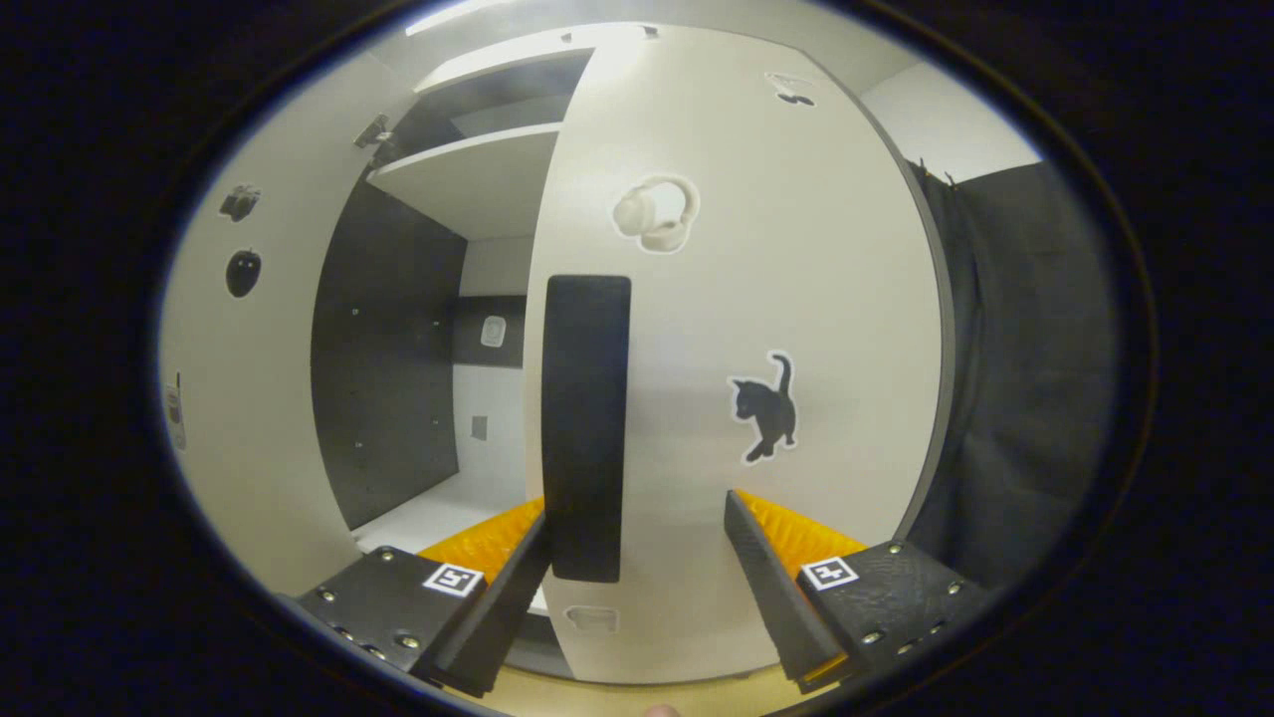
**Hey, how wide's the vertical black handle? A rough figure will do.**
0.03m

